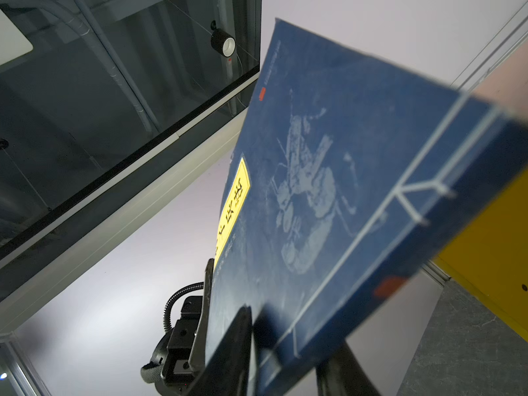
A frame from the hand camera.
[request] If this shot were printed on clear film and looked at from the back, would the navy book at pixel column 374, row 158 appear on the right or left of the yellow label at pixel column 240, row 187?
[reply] left
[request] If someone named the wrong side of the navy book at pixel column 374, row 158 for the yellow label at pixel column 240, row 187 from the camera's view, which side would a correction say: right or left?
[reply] left
